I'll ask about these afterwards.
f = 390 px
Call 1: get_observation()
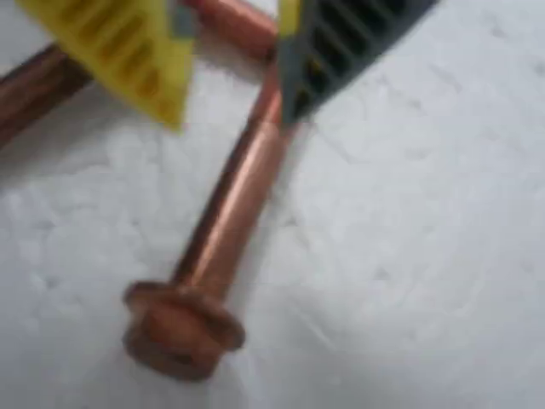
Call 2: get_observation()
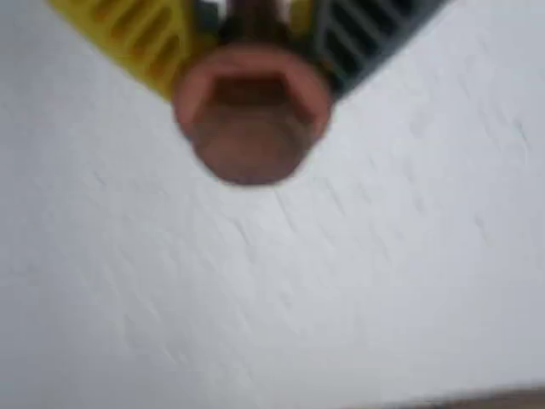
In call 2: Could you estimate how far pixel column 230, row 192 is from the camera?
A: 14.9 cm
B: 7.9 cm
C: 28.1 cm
C

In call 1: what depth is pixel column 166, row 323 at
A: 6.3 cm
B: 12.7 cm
B

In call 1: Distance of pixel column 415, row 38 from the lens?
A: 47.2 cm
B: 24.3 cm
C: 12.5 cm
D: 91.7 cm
C

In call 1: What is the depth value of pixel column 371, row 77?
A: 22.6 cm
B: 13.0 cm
B

